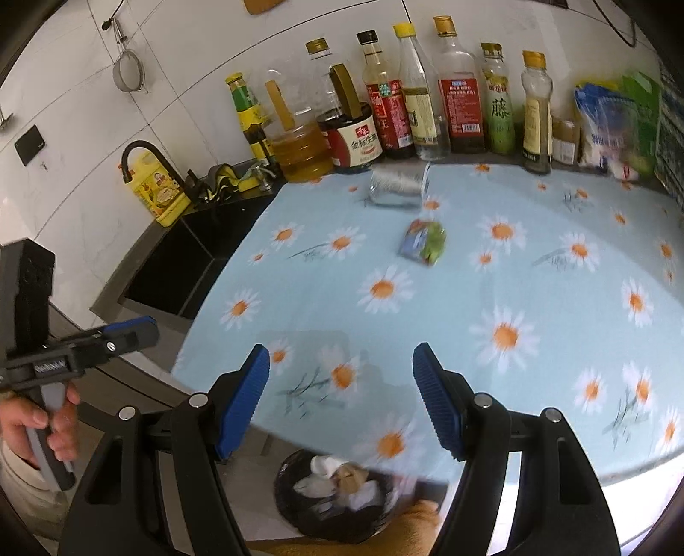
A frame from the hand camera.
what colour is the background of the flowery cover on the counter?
light blue
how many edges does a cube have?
a cube has 12 edges.
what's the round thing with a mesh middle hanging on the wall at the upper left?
it's a small strainer.
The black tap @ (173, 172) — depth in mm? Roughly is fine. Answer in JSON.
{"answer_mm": 572}
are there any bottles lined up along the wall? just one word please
yes
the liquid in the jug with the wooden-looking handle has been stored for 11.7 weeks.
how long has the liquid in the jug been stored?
it's been stored for 11.7 weeks.
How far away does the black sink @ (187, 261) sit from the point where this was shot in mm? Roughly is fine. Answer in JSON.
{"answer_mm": 715}
